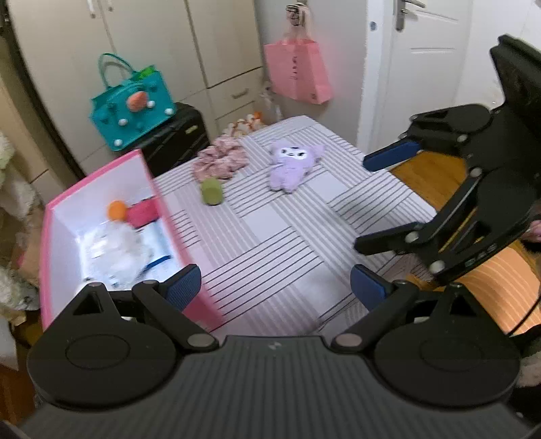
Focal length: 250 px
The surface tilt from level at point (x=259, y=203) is 0 deg.
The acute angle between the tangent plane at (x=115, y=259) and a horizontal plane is 34 deg.
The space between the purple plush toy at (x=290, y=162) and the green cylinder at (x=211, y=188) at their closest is 7.8 cm.
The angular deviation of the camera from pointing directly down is 38 deg.
